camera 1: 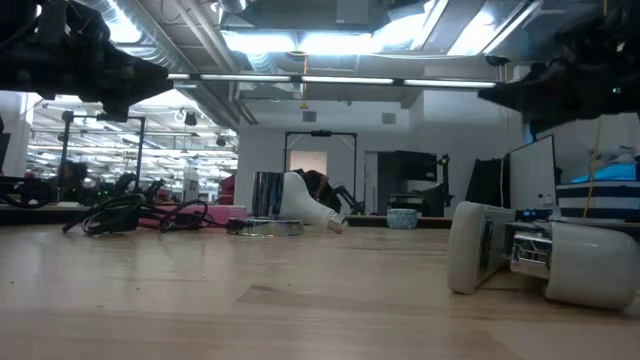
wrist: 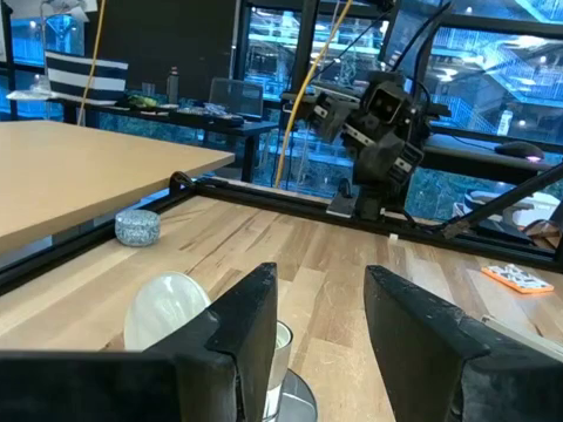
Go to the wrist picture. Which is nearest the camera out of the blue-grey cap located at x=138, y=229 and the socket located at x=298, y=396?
the socket

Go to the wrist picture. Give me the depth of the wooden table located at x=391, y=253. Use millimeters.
approx. 656 mm

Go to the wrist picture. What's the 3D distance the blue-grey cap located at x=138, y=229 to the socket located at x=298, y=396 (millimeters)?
approx. 327 mm

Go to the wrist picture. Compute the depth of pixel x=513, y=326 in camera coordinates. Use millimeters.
approx. 458 mm

